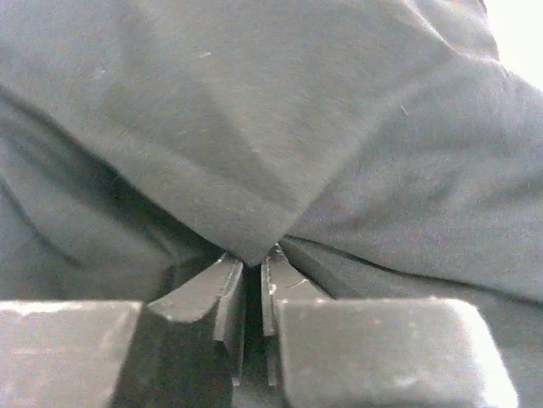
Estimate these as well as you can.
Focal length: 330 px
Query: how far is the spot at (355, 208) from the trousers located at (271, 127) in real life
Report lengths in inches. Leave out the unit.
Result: 1.9
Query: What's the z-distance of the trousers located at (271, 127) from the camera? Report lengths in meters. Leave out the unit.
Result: 0.133
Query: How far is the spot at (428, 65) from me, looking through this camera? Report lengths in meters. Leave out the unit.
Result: 0.162
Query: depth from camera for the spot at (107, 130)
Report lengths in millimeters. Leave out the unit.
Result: 117
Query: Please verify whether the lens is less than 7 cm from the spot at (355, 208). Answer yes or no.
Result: No.
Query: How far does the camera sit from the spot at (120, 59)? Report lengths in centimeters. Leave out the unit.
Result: 12.0
